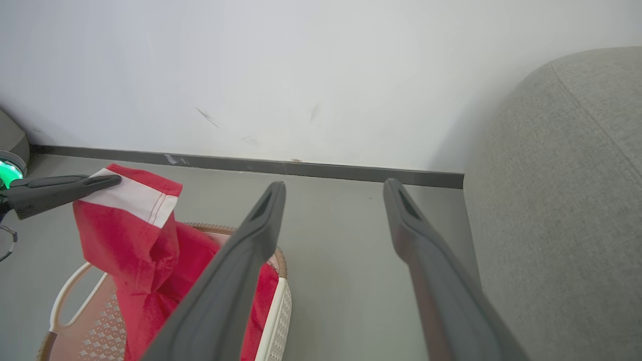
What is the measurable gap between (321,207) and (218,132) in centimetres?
29.8

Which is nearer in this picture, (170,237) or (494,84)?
(170,237)

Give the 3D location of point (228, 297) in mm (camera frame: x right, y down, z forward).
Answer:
(-23, 30, 62)

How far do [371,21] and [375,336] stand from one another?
461 mm

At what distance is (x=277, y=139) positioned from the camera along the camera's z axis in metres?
0.55

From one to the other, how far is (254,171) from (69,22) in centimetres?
46.9

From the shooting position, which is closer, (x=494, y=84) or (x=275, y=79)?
(x=494, y=84)

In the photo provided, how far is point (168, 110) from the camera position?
56.2 centimetres

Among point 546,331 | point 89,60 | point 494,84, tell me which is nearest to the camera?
point 546,331

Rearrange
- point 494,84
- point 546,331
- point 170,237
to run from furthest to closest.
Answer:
point 494,84, point 170,237, point 546,331

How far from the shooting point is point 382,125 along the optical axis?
0.46 m

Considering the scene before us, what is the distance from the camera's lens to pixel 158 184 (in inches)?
10.20

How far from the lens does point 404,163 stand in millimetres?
517

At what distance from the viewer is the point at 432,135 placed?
449 mm

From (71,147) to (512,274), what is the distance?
1.16 m

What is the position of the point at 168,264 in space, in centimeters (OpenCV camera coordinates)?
(-15.8, 9.0, 25.4)

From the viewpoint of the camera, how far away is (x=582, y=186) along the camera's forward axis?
0.577ft

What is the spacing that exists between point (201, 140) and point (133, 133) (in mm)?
217

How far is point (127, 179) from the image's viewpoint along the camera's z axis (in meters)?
0.25

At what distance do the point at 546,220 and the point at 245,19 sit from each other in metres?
0.45

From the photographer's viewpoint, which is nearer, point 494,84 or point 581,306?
point 581,306

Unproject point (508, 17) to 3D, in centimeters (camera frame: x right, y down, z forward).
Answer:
(23.1, -19.8, 29.2)

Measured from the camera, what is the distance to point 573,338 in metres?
0.15
